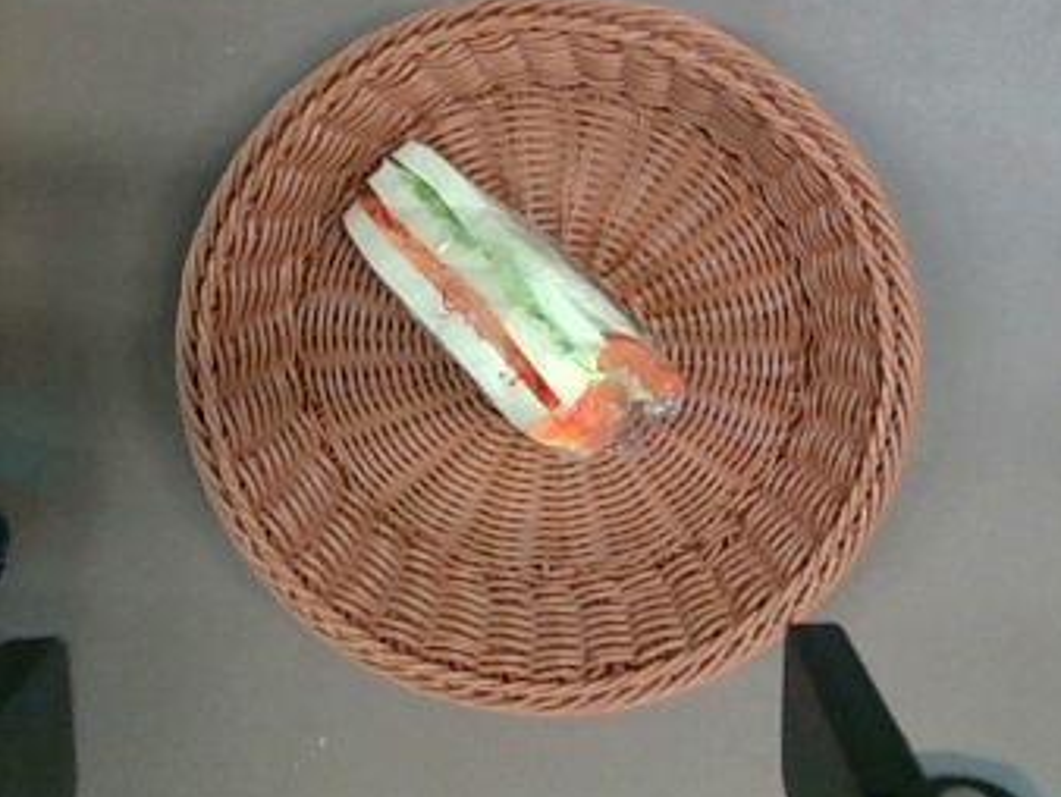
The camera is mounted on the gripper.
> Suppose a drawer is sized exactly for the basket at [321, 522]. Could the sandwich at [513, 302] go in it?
yes
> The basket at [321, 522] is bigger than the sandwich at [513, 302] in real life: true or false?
true
